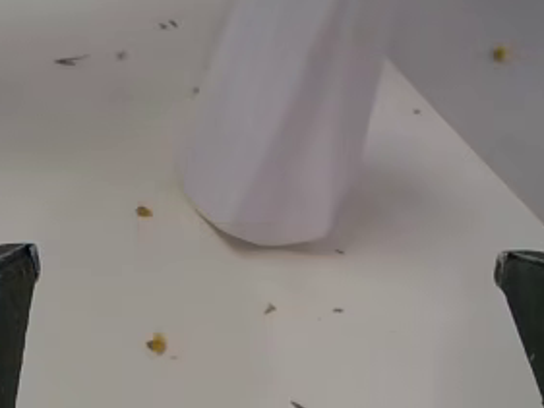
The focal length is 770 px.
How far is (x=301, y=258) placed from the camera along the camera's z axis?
334 mm

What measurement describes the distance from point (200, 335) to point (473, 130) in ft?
0.70

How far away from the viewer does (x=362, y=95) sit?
0.29 metres

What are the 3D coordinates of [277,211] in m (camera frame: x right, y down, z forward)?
(0.002, 0.003, 0.312)

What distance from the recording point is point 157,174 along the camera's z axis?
1.125 ft

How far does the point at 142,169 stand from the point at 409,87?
0.17 metres

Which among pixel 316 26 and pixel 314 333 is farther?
pixel 314 333

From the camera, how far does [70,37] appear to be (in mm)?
391

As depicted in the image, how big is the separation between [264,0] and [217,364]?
0.13m

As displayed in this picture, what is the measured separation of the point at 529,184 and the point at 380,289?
125mm

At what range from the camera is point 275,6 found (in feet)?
0.87

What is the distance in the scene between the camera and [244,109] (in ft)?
0.95

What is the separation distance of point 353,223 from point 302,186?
0.06m

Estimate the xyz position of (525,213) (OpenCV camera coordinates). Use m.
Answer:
(0.125, 0.004, 0.394)

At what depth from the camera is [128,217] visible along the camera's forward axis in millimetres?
323

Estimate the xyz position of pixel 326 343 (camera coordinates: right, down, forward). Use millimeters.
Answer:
(21, 55, 308)

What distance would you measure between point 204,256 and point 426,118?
0.553 ft

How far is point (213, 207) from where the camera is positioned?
1.038 ft

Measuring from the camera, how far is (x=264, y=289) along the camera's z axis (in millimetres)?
318
